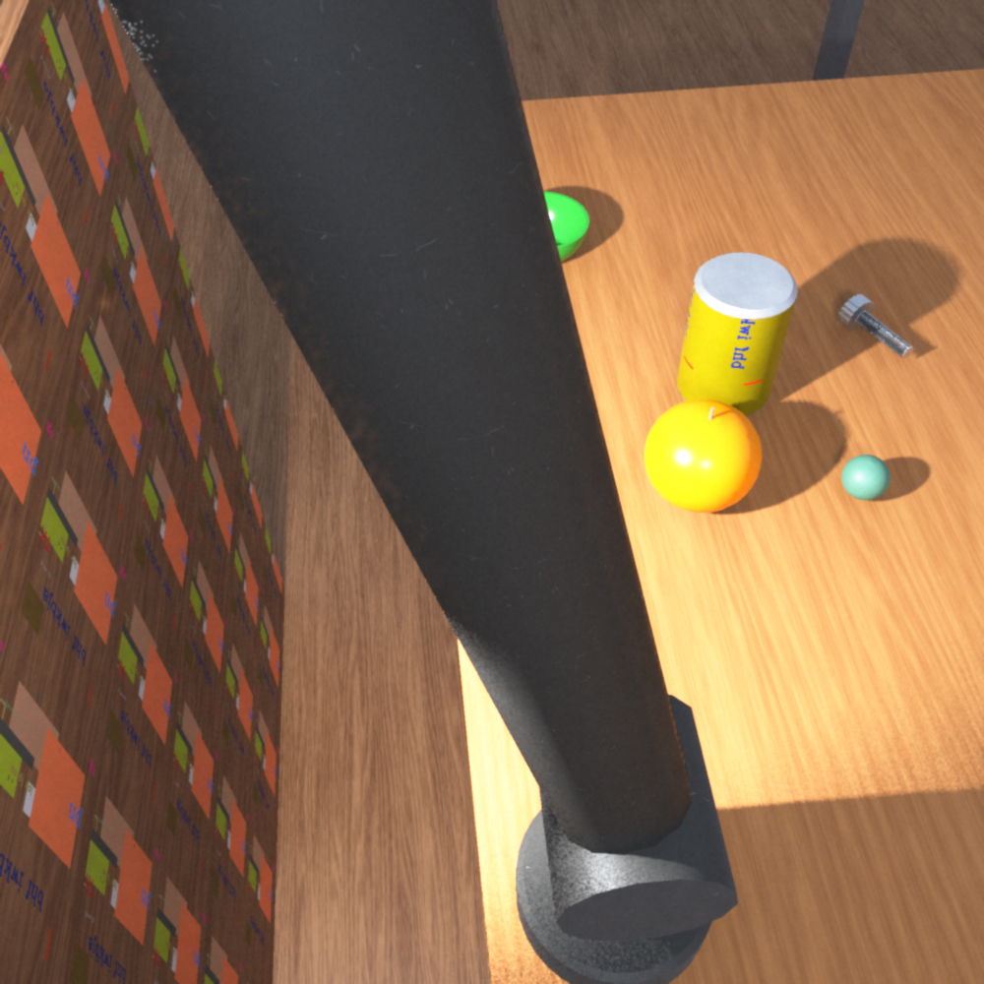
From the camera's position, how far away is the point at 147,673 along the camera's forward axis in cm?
93.0

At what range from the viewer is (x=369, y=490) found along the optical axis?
1924 millimetres

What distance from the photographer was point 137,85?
292.5cm

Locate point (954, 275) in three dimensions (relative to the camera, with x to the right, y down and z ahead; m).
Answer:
(0.416, -0.195, 0.904)

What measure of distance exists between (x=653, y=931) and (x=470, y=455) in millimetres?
335

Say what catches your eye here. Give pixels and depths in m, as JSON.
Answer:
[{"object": "can", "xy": [736, 331], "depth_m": 0.721}]

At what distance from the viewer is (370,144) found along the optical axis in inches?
6.50

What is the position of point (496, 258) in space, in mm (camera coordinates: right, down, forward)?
(1, -45, 193)

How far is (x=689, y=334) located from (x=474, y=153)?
60.7 centimetres

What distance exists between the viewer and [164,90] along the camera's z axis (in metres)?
0.166

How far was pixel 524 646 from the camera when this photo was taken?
0.950 feet

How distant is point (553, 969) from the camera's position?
1.734 feet

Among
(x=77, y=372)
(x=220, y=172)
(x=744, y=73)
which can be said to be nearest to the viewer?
(x=220, y=172)

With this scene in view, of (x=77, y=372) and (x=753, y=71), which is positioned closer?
(x=77, y=372)

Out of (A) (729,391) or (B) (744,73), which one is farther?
(B) (744,73)

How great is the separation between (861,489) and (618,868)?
0.397 m

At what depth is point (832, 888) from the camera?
56.1cm

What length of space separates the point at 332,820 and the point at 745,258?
1.100m
